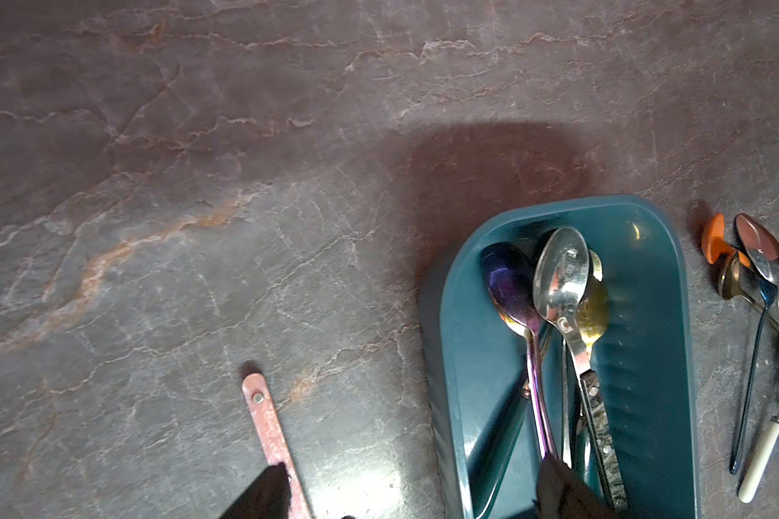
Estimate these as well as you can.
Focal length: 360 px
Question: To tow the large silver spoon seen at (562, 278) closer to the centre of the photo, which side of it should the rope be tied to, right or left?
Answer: left

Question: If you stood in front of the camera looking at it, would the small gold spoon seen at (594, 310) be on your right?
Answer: no

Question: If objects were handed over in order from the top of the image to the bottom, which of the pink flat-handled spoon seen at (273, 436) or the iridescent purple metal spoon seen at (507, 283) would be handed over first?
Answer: the iridescent purple metal spoon

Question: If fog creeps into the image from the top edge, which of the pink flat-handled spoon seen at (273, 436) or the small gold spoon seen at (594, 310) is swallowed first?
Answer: the small gold spoon

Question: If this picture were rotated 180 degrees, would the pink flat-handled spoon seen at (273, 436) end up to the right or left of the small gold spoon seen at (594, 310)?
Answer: right

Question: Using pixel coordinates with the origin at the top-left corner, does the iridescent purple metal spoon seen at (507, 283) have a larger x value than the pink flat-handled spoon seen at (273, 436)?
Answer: yes

